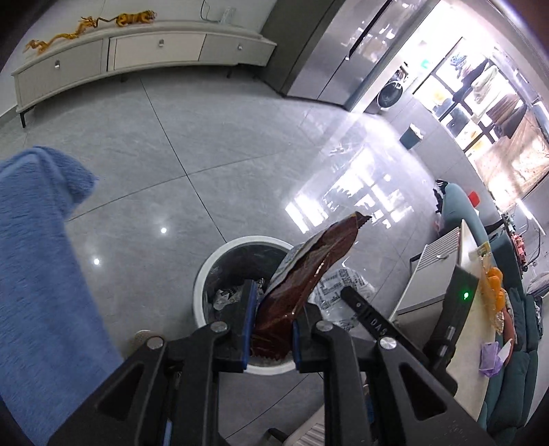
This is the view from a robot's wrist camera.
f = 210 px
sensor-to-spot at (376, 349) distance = 2.5 inches
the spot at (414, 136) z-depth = 86.8 inches
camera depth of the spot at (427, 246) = 36.6 inches
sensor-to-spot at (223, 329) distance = 2.8 inches
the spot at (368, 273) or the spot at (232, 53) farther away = the spot at (232, 53)
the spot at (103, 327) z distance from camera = 15.3 inches
